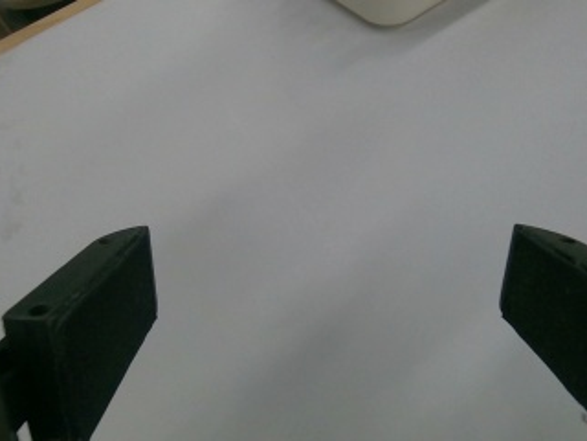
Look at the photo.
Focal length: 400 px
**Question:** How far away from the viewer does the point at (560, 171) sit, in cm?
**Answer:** ~18.2 centimetres

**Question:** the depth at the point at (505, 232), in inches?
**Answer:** ~6.8 inches

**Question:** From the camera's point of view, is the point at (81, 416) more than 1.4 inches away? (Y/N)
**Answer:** Y

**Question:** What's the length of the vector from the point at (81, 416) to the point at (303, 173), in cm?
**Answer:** ~15.5 centimetres

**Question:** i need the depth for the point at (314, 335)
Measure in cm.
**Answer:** ~16.3 centimetres

